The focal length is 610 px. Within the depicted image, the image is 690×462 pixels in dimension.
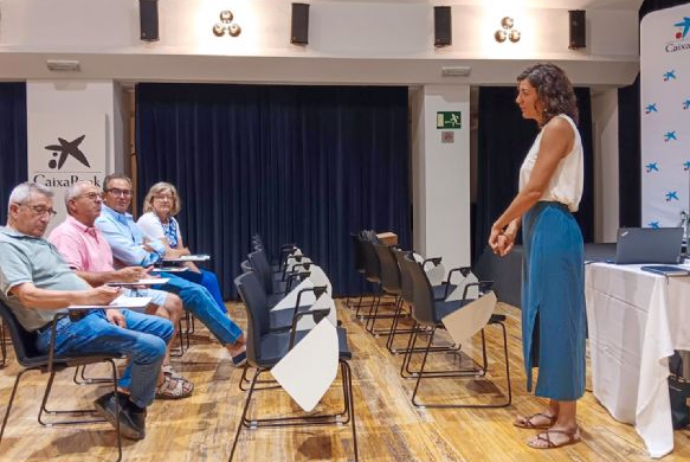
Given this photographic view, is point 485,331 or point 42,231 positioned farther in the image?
point 485,331

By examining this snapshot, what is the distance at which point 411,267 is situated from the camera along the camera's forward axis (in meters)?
3.40

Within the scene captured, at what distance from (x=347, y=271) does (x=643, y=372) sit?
4.84 metres

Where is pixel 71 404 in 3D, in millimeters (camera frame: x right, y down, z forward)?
(-1483, 940, 3289)

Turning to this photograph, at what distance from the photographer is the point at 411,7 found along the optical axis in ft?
20.2

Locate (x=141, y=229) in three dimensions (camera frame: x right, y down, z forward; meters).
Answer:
(-1.45, -0.01, 4.31)

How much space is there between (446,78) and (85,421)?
16.4 feet

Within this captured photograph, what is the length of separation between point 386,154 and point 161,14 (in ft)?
9.44

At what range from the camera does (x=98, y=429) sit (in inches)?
114

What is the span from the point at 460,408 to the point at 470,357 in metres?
1.12

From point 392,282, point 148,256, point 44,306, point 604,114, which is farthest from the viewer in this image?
point 604,114

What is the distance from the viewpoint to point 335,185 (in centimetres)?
718

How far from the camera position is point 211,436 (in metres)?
2.79

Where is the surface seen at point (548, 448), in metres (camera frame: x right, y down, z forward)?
(0.85, 0.91, 2.55)

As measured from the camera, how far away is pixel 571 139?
95.2 inches

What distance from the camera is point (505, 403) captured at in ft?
10.4

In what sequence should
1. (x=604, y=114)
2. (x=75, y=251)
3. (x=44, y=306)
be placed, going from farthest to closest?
(x=604, y=114) > (x=75, y=251) > (x=44, y=306)

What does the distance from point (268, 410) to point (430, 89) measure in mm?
4544

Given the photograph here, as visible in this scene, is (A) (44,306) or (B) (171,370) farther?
(B) (171,370)

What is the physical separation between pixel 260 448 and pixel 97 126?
15.5 feet

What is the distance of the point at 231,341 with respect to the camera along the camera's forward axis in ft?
12.0

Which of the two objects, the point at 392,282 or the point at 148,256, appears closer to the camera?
the point at 148,256

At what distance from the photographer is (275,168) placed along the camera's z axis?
707cm
